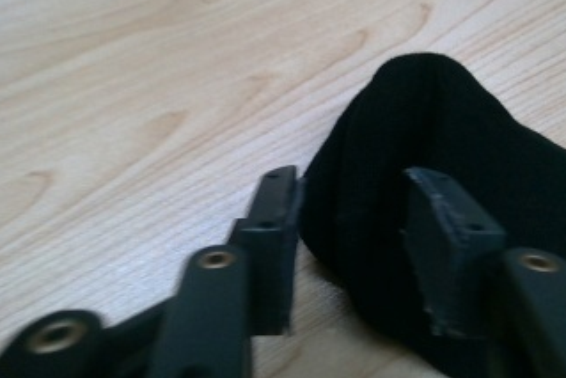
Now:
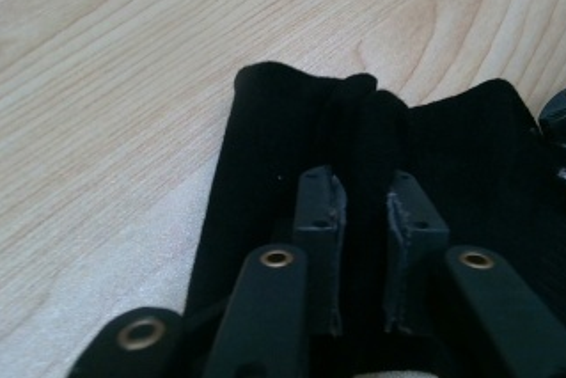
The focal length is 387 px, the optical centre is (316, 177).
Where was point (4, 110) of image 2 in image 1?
[268, 146]
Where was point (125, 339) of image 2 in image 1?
on the gripper
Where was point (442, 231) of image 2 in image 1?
on the gripper
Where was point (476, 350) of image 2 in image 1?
on the gripper
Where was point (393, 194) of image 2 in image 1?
on the gripper
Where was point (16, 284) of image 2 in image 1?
hidden
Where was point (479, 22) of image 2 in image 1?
out of view
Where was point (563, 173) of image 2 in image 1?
out of view
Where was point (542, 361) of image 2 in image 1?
on the gripper
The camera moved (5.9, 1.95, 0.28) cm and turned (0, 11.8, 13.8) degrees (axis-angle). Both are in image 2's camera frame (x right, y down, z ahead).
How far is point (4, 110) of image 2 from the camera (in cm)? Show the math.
In image 1: (268, 146)
Lens distortion: small
Corrected for the turn = (268, 146) rotated by (0, -11.8, -13.8) degrees = (178, 167)
Disparity in x = 178 - 4 = 174 px
Pixels from centre = 178 - 316 = -138 px
Depth = (focal length * move right - pixels from centre * move ahead) / disparity = (387 * 5.9 - (-138) * 0.28) / 174 = (2283.3 - (-38.64)) / 174 = 2321.94 / 174 = 13.3 cm
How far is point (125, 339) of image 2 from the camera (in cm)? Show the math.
In image 1: it moves with the camera, so can't triangulate
Estimated depth: about 5.6 cm
